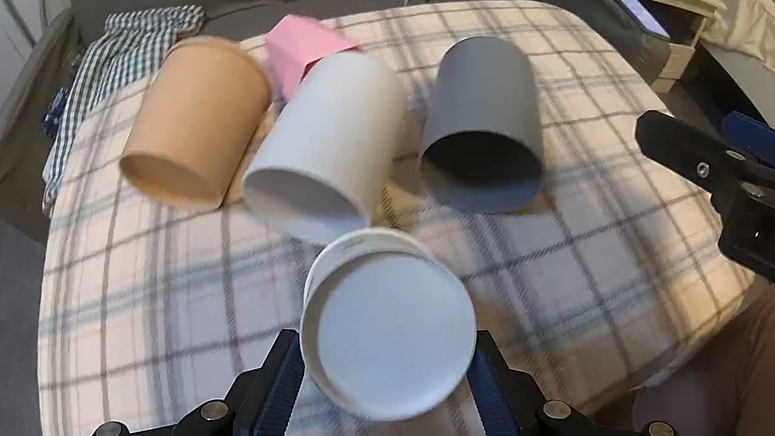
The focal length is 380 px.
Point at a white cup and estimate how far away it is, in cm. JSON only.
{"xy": [318, 171], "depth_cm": 15.8}
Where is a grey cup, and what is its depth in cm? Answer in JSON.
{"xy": [483, 130], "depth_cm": 16.6}
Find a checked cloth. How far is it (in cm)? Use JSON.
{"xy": [595, 289], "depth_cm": 19.8}
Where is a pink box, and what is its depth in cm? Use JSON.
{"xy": [298, 42], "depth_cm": 22.5}
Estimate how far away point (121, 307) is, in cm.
19.9
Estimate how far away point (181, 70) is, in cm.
18.5
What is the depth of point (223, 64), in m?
0.194
